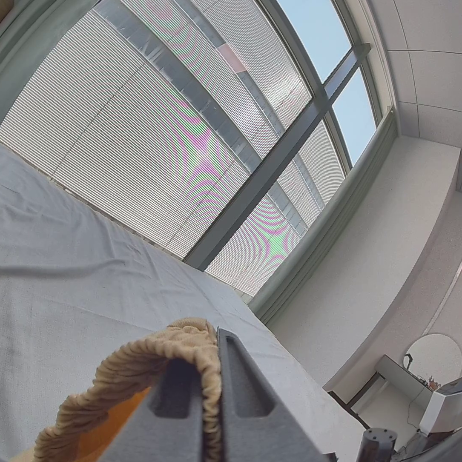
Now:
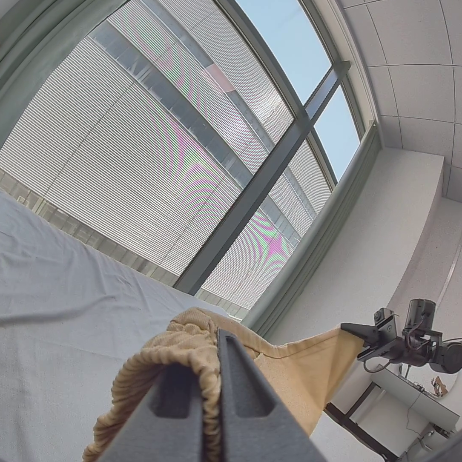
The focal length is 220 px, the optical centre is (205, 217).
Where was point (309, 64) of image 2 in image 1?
[329, 42]
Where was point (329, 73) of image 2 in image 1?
[349, 54]
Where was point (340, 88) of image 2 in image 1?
[358, 71]
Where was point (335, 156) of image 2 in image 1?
[350, 141]
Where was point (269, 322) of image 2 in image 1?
[274, 308]
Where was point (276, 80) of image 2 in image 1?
[296, 57]
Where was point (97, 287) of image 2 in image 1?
[105, 250]
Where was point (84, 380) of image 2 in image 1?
[87, 343]
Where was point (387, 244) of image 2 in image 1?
[400, 232]
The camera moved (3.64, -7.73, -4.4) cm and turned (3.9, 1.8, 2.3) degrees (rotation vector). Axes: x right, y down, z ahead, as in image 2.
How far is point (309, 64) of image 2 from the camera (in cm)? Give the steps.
Same point in image 1: (329, 42)
Lens distortion: too large to triangulate
Depth: about 160.5 cm
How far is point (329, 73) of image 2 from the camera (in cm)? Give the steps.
Same point in image 1: (349, 54)
Lens distortion: too large to triangulate
Depth: about 174.4 cm
